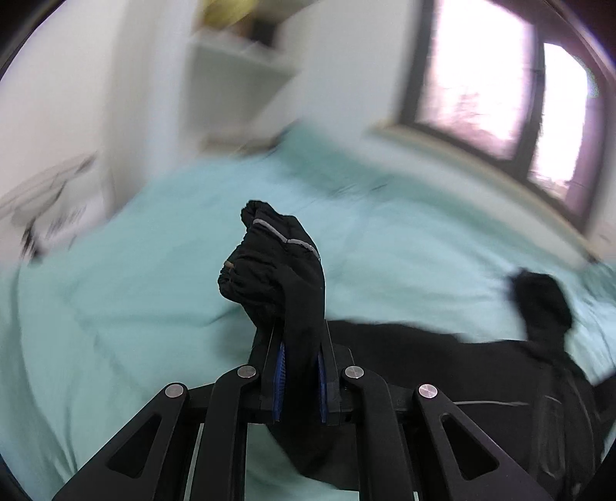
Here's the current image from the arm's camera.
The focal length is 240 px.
The spot at [282, 335] vs the spot at [369, 110]: is the first one farther from the camera? (yes/no)
no
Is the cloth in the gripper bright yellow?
No, it's black.
Please identify which of the spot at [484, 331] and the spot at [156, 118] is nearest the camera. Tell me briefly.
The spot at [484, 331], I think.
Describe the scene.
A black gripper is holding up a bunched piece of black fabric above a bed with a light teal cover. More dark fabric is spread over the bed to the right. Behind it are white walls, a shelf and a dark-framed window letting in bright light.
If I'm looking through this camera, how far away is the bed located at [134, 269]? Tell me briefly.
About 10.6 inches.
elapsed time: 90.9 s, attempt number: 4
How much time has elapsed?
The elapsed time is 90.9 s.
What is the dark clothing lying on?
It is lying on a bed with a light teal cover.
From the viewpoint of this shot, is the spot at [487, 231] under 14 inches away? (yes/no)
no
